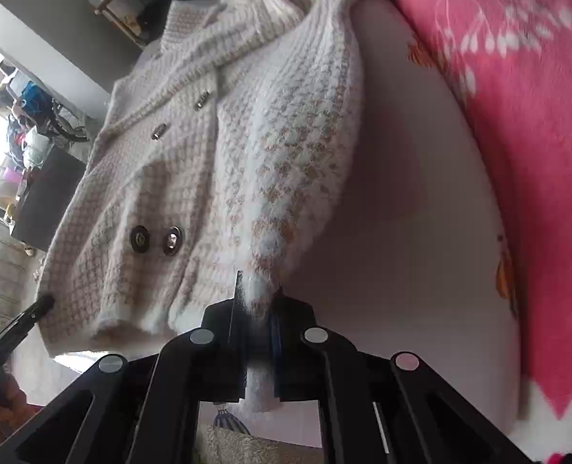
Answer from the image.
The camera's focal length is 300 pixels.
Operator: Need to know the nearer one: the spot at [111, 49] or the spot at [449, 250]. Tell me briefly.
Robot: That would be the spot at [449, 250].
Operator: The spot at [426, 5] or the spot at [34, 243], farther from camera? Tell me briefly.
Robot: It would be the spot at [34, 243].
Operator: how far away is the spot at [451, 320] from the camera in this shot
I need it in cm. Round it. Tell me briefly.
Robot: About 14 cm.
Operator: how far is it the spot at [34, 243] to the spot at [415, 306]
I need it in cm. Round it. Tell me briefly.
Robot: approx 170 cm
